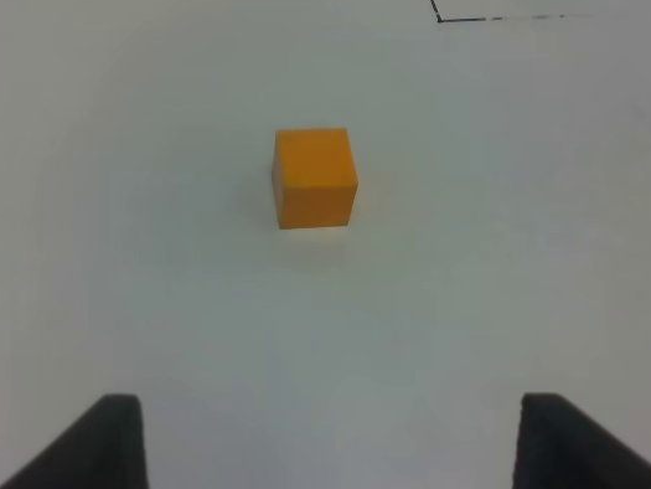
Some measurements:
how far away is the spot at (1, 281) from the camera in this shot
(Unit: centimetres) 39
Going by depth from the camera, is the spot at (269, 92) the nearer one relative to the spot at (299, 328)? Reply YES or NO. NO.
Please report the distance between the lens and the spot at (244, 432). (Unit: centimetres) 36
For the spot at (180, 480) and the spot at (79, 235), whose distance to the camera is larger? spot at (79, 235)
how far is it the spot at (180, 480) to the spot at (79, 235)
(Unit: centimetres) 15
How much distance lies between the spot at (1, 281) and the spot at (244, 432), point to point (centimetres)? 15
